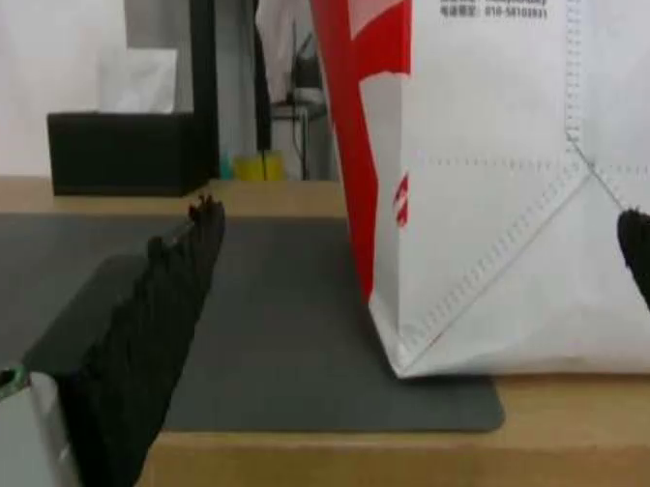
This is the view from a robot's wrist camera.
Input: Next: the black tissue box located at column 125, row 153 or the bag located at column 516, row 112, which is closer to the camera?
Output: the bag
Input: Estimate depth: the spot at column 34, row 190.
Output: approximately 786 millimetres
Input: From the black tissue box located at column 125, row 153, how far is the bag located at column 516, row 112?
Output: approximately 648 millimetres
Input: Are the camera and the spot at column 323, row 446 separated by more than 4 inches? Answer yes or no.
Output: yes
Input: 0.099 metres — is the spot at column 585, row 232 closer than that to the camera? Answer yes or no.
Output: no
